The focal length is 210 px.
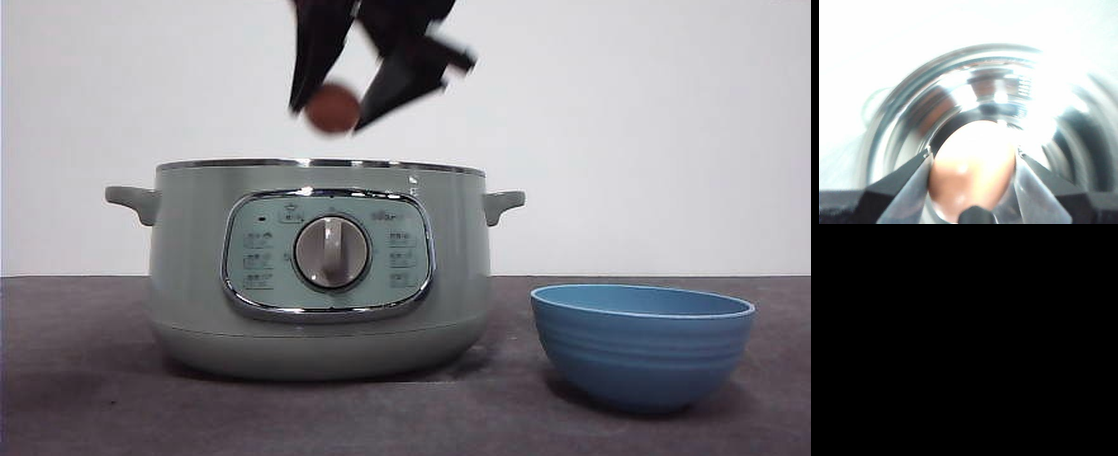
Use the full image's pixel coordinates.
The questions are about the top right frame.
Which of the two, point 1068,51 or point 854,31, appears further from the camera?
point 854,31

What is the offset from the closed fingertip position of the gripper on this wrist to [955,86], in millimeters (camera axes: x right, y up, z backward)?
(-18, 52, -90)

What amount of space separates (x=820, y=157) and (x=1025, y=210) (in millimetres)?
358

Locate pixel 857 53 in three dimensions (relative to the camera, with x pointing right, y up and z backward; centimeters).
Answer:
(-22.6, 11.5, -41.8)

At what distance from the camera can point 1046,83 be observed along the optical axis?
0.672ft

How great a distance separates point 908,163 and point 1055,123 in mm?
175

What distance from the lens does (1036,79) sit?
20.7 cm

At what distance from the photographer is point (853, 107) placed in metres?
0.370

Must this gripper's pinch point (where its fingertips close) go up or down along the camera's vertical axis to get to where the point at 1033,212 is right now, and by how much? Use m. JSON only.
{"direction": "down", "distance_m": 0.026}

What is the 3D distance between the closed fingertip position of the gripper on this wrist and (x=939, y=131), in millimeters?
116

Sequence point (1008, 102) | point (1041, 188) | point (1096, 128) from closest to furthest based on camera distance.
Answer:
point (1041, 188) < point (1096, 128) < point (1008, 102)

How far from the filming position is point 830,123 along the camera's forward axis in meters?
0.365

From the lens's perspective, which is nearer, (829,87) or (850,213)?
(850,213)

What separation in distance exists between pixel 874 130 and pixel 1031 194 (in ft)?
0.487

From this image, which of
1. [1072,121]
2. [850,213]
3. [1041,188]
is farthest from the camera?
[1072,121]

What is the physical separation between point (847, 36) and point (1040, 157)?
443 millimetres

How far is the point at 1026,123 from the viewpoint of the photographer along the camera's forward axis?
0.255m

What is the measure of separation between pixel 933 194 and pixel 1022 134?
176 mm

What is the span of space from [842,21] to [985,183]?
1.699ft

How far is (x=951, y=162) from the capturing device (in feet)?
0.347

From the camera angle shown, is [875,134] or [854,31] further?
[854,31]

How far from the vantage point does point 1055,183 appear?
0.090 meters

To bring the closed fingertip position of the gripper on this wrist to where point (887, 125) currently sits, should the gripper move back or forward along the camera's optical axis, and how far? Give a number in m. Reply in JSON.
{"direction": "forward", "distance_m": 0.063}

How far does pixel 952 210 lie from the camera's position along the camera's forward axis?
98 mm

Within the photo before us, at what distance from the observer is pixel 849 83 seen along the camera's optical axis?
39.2 centimetres

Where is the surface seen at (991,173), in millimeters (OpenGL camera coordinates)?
(9, -30, -103)

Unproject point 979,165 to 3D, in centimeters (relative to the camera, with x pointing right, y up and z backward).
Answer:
(0.4, -2.7, -10.3)
